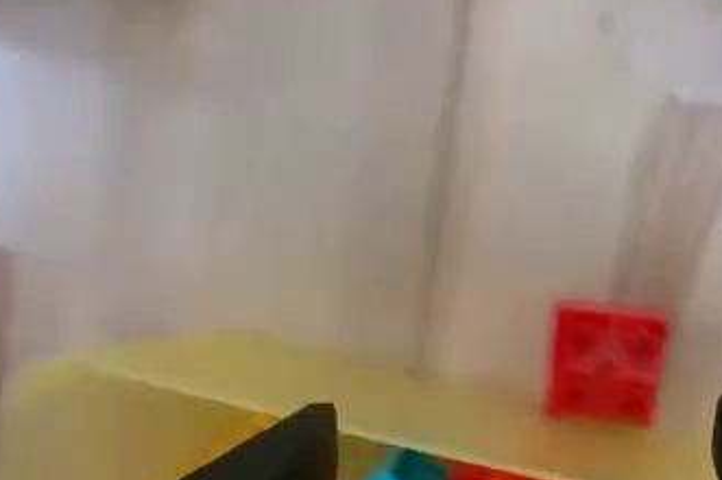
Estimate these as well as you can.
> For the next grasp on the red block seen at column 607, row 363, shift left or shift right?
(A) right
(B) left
A
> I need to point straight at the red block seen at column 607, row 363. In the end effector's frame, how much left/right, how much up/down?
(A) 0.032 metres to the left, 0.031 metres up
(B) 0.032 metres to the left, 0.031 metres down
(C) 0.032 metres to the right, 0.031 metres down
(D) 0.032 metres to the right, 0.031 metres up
C
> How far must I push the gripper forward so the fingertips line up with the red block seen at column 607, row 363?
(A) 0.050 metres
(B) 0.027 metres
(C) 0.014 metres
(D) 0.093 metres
D
